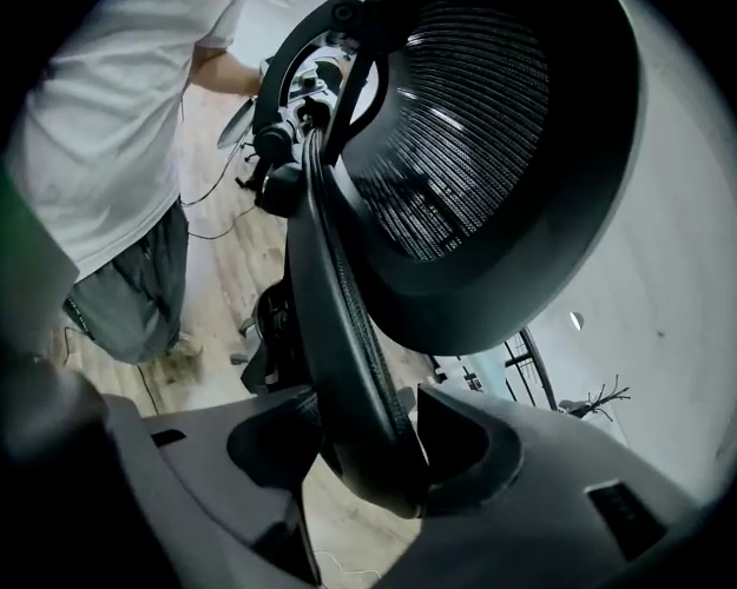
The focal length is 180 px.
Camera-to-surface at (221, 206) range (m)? 1.37 m
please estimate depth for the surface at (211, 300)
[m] 1.02 m
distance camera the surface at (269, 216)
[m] 1.70 m
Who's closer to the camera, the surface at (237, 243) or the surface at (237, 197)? the surface at (237, 243)
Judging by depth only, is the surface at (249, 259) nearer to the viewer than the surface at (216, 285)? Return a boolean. false
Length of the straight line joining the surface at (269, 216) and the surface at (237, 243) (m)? 0.54 m
